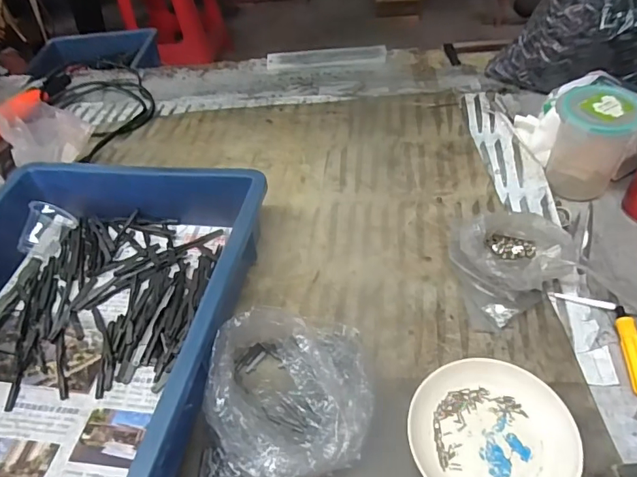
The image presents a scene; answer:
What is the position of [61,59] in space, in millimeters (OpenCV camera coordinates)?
(-656, -459, 1208)

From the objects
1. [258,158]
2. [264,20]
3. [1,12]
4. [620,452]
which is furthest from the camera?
[264,20]

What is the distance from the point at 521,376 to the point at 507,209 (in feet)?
0.710

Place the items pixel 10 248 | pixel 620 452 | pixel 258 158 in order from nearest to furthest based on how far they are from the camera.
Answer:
pixel 620 452 → pixel 10 248 → pixel 258 158

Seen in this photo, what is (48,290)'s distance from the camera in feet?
1.599

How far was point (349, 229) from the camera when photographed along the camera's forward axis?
0.528 meters

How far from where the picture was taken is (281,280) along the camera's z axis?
1.597 feet

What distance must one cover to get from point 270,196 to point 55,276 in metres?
0.252

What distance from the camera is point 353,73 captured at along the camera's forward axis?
754 mm

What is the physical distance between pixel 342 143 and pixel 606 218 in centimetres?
32.7

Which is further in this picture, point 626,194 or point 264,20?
point 264,20

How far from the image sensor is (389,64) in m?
0.755

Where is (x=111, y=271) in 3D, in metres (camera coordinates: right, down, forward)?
(-0.221, 0.036, 0.500)

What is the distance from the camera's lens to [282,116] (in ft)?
2.273

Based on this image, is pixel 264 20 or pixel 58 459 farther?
pixel 264 20

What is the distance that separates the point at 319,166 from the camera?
0.608 meters

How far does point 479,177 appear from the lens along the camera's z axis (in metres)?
0.566

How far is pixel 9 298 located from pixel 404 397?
411mm

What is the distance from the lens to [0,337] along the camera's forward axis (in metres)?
0.457

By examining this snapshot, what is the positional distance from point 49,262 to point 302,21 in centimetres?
240.7

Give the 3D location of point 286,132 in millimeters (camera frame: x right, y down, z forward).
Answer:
(-45, -149, 664)

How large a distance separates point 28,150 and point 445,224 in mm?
495

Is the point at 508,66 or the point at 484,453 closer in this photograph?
the point at 484,453
